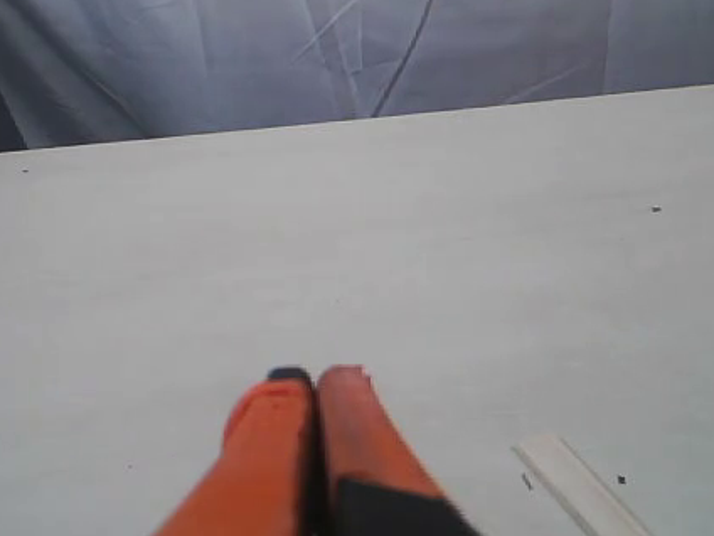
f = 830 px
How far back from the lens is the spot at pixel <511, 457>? about 37.8 centimeters
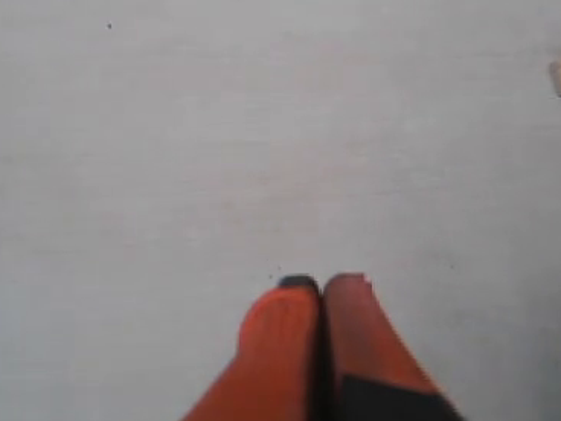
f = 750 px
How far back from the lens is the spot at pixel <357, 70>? about 36.3 centimeters
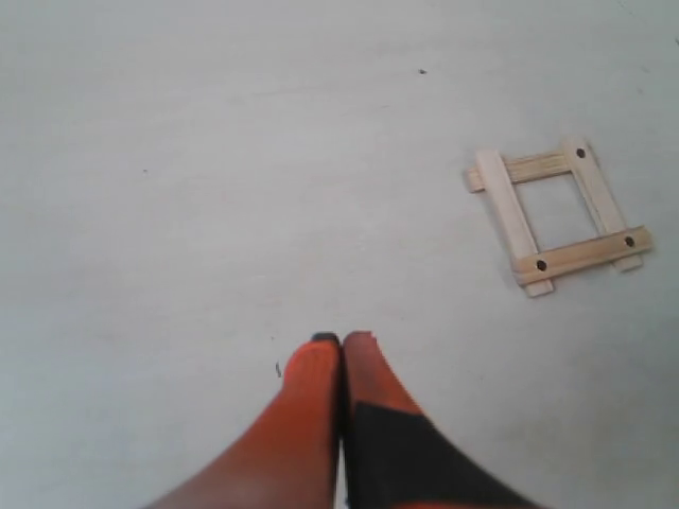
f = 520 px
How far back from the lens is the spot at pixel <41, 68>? about 35.7 centimeters
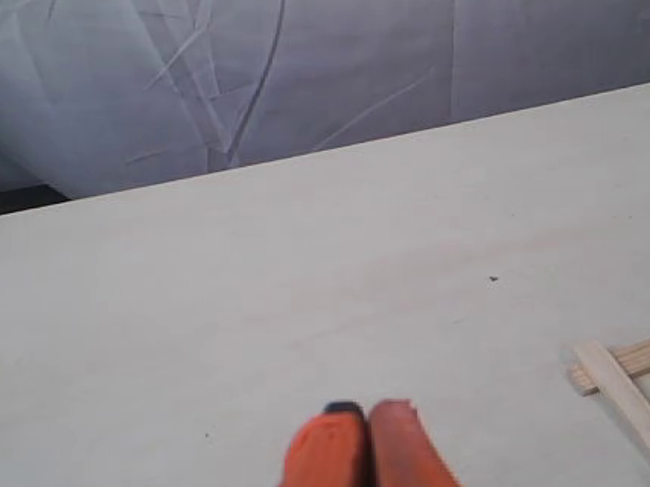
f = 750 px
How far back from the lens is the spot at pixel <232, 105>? about 77.5 centimeters
